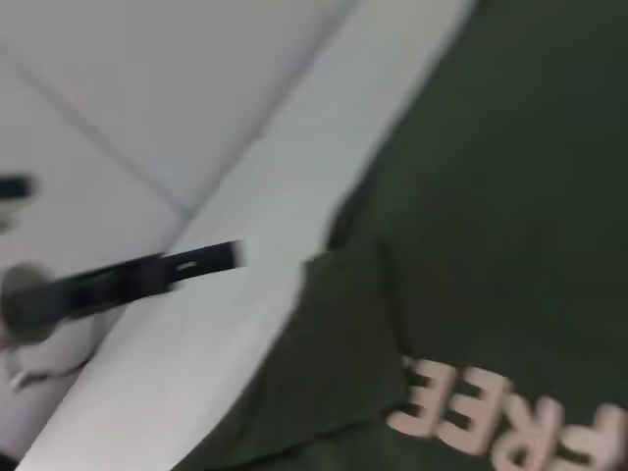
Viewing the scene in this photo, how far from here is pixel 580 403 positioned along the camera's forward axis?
0.338 m

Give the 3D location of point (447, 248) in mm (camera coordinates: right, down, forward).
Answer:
(104, 9, 484)

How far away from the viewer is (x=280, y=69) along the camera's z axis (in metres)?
0.961

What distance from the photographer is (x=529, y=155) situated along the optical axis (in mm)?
493

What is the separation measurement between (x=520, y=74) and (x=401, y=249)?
0.212 m

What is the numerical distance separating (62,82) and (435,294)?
1.927ft

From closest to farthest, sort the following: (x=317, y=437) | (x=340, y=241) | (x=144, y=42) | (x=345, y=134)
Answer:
(x=317, y=437)
(x=340, y=241)
(x=345, y=134)
(x=144, y=42)

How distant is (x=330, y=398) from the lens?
1.532 ft

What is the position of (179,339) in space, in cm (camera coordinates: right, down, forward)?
(-16.2, 11.7, 68.9)

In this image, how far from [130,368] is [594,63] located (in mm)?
593

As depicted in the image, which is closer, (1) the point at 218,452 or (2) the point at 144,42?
(1) the point at 218,452

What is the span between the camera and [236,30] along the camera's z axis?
908 mm

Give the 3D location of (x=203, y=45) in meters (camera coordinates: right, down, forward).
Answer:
(-0.171, -0.284, 0.882)

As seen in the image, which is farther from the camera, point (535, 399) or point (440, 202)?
point (440, 202)

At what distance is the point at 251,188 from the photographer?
809 millimetres

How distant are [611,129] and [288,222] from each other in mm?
352

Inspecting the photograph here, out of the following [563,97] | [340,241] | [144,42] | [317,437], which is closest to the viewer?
[317,437]

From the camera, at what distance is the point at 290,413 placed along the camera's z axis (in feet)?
1.591

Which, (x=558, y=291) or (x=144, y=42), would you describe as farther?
(x=144, y=42)

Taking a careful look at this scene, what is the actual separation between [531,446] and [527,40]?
0.419 metres

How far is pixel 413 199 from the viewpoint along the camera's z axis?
1.823 ft

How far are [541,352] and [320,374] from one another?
0.185m

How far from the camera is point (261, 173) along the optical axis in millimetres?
819
